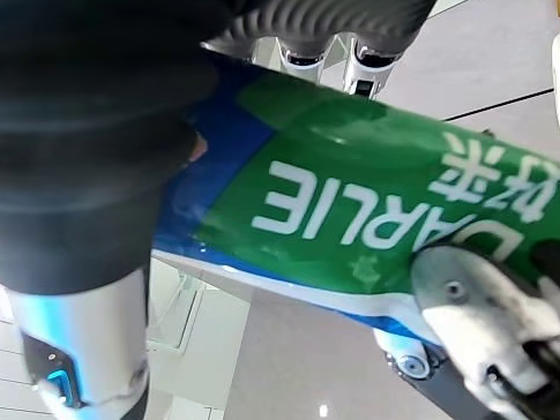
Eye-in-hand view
Looking at this photo, what's the depth of the spot at pixel (x=515, y=324)?
1) 0.15 metres 2) 0.08 metres
2
Looking at this photo, what's the depth of the spot at pixel (x=546, y=234)?
1) 0.06 metres 2) 0.10 metres 3) 0.17 metres
2
Looking at this photo, what's the depth of the spot at pixel (x=149, y=109)?
1) 0.06 metres 2) 0.09 metres 3) 0.13 metres
1
Looking at this photo, what's the depth of the spot at pixel (x=107, y=295)?
1) 0.11 metres 2) 0.08 metres
2
Looking at this photo, what's the depth of the spot at pixel (x=300, y=31)?
1) 0.07 metres 2) 0.04 metres 3) 0.11 metres 4) 0.18 metres
3
Looking at this photo, what's the depth of the spot at pixel (x=398, y=2)?
1) 0.06 metres 2) 0.11 metres
2
Range to the spot at pixel (x=37, y=330)?
1) 0.02 metres 2) 0.16 metres 3) 0.04 metres 4) 0.08 metres
4
What's the spatial distance between the spot at pixel (x=37, y=330) and the spot at pixel (x=546, y=234)?
1) 0.34 metres 2) 0.13 metres 3) 0.21 metres
2
